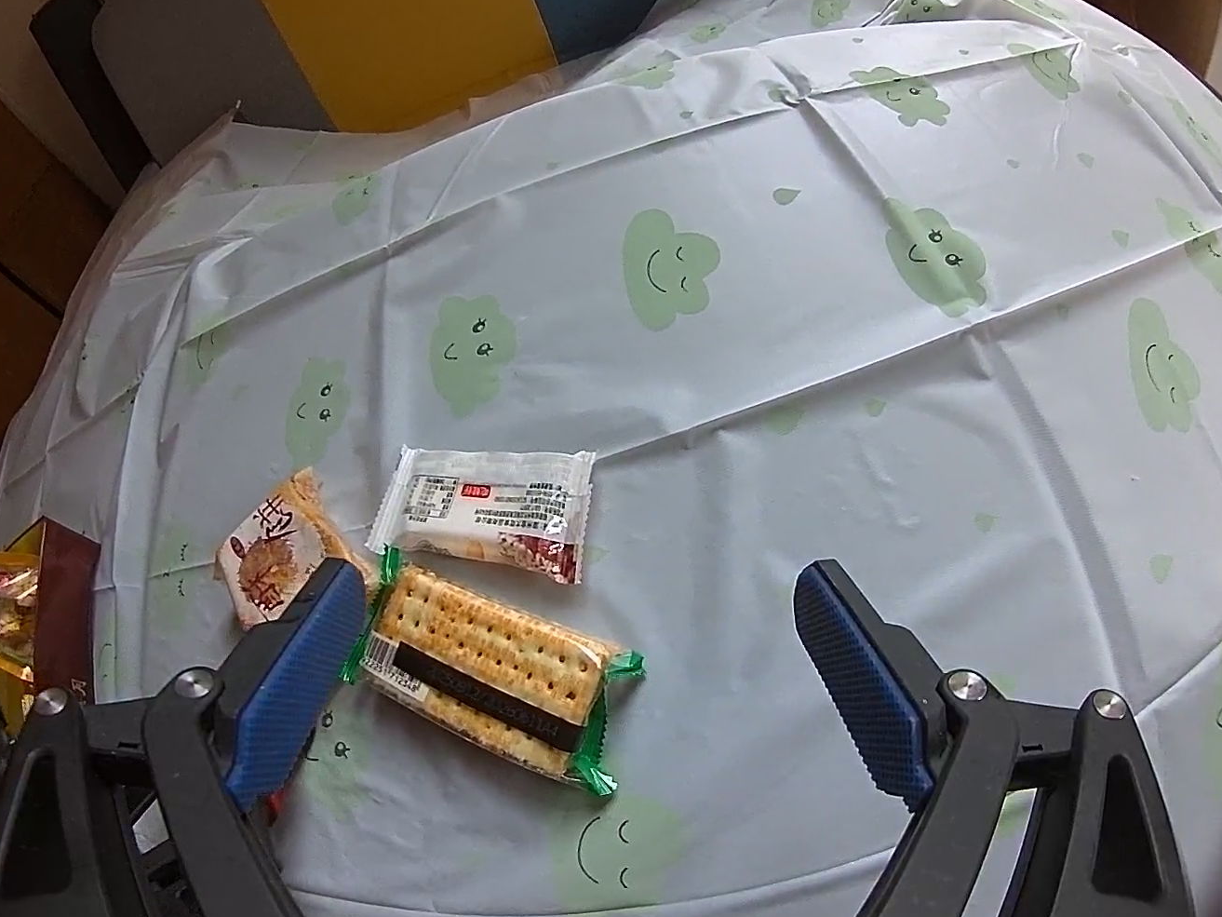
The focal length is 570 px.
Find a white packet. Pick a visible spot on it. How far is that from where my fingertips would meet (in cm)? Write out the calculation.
Where the fingertips would meet: at (583, 560), depth ≈ 12.9 cm
White packet: at (490, 506), depth ≈ 20.9 cm
Ahead = object depth - fingertip depth = 20.9 - 12.9 = 8.0 cm
Right of the fingertips ≈ -3.4 cm
Down from the fingertips ≈ 0.2 cm
Distance = √(ahead² + right² + down²) = √(8.0² + (-3.4)² + 0.2²) = 8.7 cm
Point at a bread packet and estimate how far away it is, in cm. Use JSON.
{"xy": [276, 553], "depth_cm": 21.3}
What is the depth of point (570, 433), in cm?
22.8
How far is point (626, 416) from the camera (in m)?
0.224
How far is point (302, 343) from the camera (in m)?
0.306
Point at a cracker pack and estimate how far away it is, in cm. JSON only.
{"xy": [490, 669], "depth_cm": 17.2}
